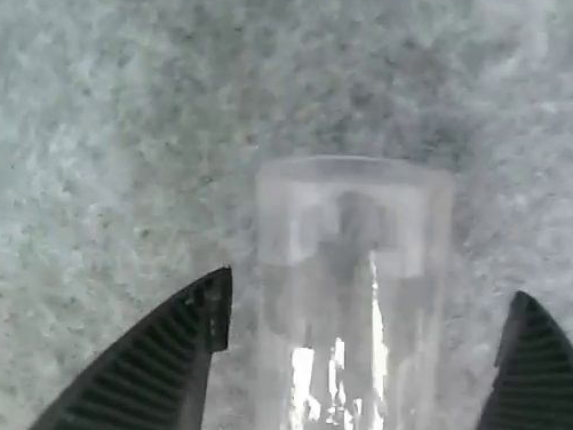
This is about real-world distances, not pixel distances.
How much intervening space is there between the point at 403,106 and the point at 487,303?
0.058 meters

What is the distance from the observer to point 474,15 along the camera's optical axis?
127 millimetres

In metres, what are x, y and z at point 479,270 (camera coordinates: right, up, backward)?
(0.052, -0.015, -0.138)

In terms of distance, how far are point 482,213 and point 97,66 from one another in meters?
0.108

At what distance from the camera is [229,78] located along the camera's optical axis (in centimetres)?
13.3

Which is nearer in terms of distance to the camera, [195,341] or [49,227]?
[195,341]

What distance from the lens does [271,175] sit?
0.138 m

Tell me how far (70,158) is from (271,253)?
0.197ft

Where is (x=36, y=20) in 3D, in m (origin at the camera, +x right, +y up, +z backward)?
(-0.065, 0.051, -0.135)

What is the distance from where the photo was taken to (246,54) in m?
0.132

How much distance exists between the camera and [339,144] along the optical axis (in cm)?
13.5

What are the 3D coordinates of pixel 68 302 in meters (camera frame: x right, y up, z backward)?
(-0.062, -0.025, -0.147)

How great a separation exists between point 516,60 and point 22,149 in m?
0.131

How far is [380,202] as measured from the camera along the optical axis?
131 millimetres

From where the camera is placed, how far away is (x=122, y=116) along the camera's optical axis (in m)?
0.136

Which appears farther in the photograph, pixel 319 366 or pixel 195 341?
pixel 319 366

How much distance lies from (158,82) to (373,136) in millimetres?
58

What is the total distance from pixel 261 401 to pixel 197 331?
1.86 inches

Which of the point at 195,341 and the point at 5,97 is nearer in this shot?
the point at 195,341

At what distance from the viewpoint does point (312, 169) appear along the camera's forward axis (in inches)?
5.35

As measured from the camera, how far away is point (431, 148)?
0.133m
